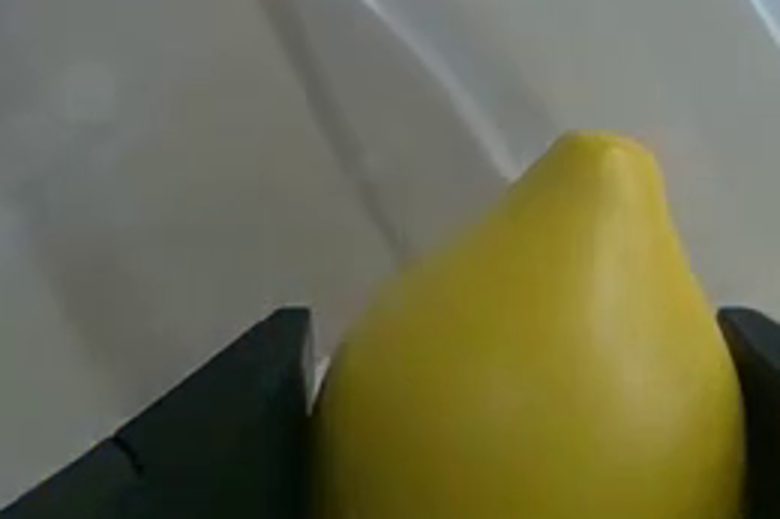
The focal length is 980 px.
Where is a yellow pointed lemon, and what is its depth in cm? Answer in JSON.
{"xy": [526, 484], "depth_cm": 7.9}
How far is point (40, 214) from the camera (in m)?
0.132
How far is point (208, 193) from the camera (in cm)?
13.5
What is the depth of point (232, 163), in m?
0.136
